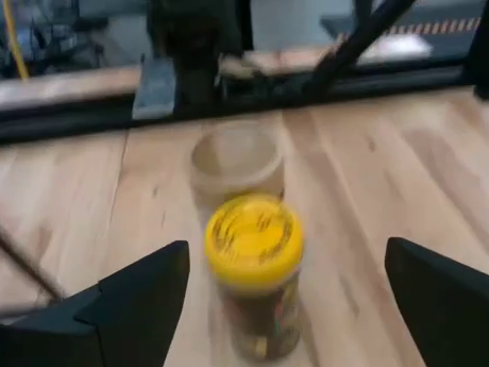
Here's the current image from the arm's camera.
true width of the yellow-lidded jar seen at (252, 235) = 3.8 cm
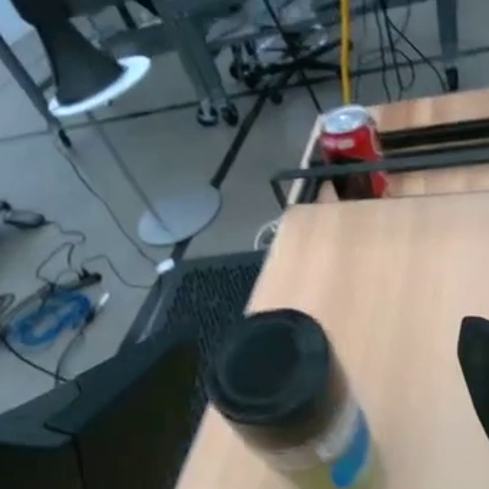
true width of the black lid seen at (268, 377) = 4.0 cm
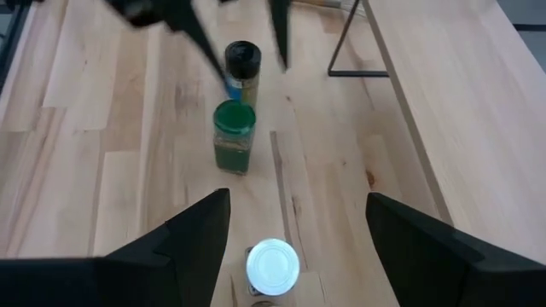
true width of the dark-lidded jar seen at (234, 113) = 4.1 cm
